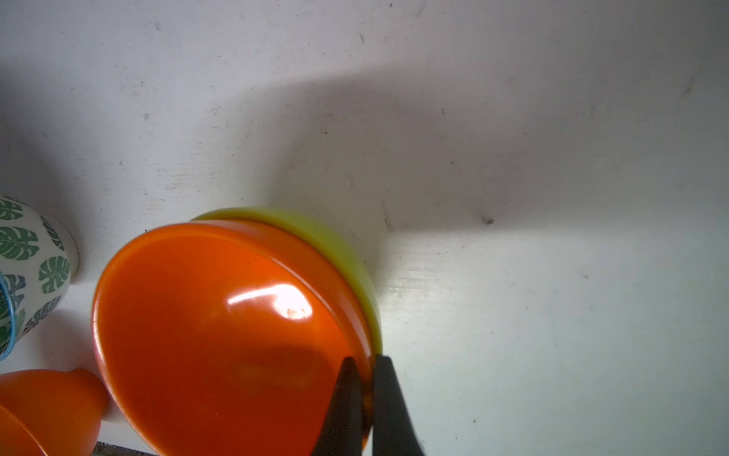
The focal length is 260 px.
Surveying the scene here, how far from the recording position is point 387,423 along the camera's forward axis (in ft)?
0.21

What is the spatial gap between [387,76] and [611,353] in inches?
7.19

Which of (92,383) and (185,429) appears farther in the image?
(92,383)

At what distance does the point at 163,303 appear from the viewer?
0.352 ft

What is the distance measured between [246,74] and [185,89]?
42 mm

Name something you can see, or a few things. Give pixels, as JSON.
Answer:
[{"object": "green bowl", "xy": [335, 237]}]

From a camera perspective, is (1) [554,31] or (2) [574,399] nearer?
(1) [554,31]

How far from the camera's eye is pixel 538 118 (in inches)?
4.69

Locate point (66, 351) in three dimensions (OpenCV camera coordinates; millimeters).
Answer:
(-278, 109, 237)

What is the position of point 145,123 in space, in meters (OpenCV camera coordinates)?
(-0.137, -0.060, 0.160)

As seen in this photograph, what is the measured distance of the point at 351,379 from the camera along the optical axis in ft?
0.26

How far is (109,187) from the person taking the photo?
17.8cm

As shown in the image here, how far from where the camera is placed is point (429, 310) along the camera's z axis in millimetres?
155

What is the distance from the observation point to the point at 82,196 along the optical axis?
0.607 feet

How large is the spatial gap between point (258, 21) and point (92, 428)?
1.057ft

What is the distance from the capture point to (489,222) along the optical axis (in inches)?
5.31

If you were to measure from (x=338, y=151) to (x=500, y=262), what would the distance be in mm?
105

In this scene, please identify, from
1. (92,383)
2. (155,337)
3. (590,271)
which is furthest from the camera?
(92,383)
